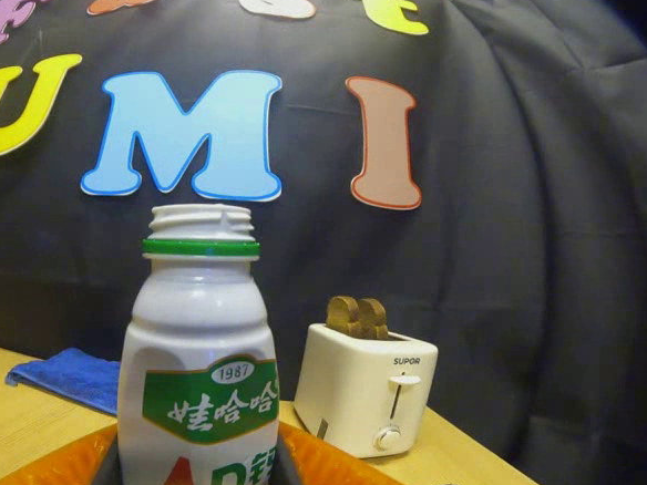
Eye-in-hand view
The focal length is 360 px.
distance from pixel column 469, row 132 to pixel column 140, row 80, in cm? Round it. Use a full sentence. Pixel column 469, row 132 and pixel column 140, row 80 sit about 70 cm from each other.
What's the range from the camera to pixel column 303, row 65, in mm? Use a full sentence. The camera is separated from pixel column 303, row 65 by 656 mm.
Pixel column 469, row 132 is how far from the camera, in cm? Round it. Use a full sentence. The camera sees pixel column 469, row 132 at a depth of 72 cm.
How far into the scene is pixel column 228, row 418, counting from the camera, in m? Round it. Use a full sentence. In this image, the depth of pixel column 228, row 418 is roughly 0.09 m.
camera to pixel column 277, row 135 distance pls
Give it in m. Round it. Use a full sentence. The camera sees pixel column 277, row 135 at a depth of 0.60 m.
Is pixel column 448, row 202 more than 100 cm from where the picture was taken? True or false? False
